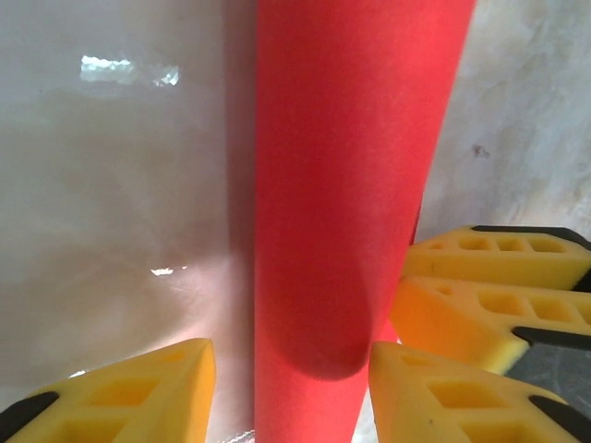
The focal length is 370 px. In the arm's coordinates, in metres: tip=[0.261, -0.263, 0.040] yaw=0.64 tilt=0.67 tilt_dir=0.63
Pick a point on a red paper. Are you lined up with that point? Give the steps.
Red paper: at (355, 74)
Spot straight below the gripper: (292, 357)
Gap right in the image ≈ 0.007 m
Gap up in the image ≈ 0.068 m
Image right, in the arm's axes = (cos(yaw), sin(yaw)) = (cos(0.64), sin(0.64)) = (0.802, 0.597)
Image up, in the arm's axes = (-sin(yaw), cos(yaw)) = (-0.597, 0.802)
Move = gap right × image right + gap up × image up = 0.007 × (0.802, 0.597) + 0.068 × (-0.597, 0.802) = (-0.035, 0.059) m
Goal = tip + move = (0.261, -0.263) + (-0.035, 0.059) = (0.226, -0.204) m
Length of the move = √((-0.035)² + 0.059²) = 0.069 m
Lined up (within 0.02 m)? 0.069 ≥ 0.02, so no
